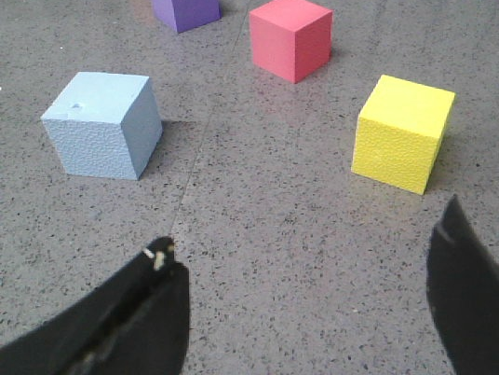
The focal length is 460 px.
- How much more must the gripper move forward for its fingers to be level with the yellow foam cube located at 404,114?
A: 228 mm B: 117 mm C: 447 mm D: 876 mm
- A
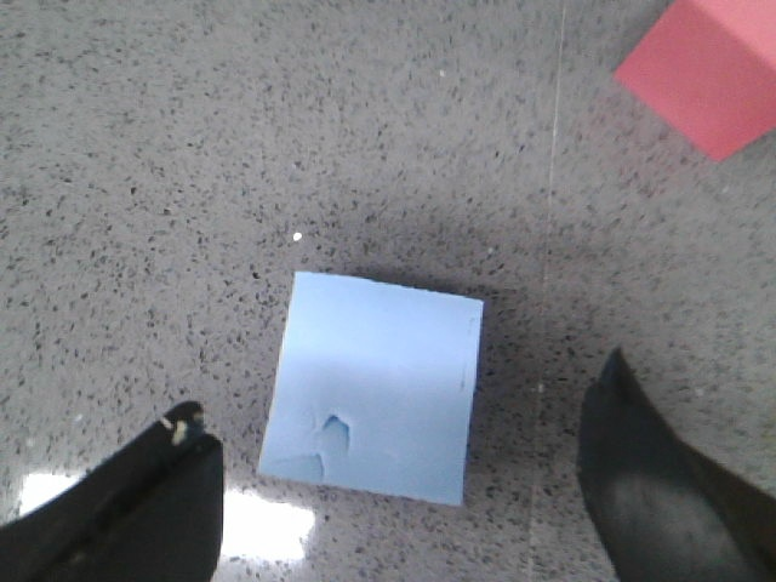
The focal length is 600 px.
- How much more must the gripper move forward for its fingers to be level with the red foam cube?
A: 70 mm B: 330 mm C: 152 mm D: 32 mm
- C
